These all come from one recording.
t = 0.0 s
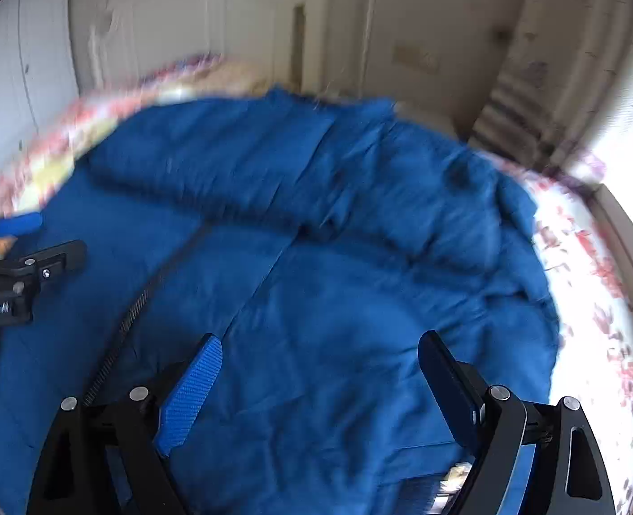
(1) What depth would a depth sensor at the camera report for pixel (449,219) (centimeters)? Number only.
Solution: 15.3
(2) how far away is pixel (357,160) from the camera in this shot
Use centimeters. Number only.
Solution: 18.5
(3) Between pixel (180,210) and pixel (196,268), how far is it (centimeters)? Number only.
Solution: 6.6
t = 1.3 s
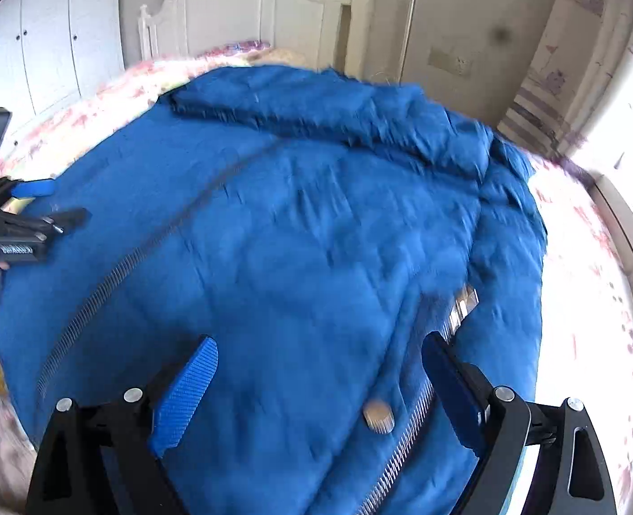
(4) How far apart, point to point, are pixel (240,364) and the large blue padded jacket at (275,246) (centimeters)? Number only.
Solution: 7.3
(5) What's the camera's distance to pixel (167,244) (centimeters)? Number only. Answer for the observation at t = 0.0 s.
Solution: 17.0
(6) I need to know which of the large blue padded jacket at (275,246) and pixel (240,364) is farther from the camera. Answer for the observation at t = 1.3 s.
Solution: large blue padded jacket at (275,246)
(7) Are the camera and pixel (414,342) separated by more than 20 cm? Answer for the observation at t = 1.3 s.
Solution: no
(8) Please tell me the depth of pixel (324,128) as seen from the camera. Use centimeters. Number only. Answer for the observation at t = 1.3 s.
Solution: 24.7
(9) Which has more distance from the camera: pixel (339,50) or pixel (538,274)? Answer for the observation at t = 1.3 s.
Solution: pixel (339,50)
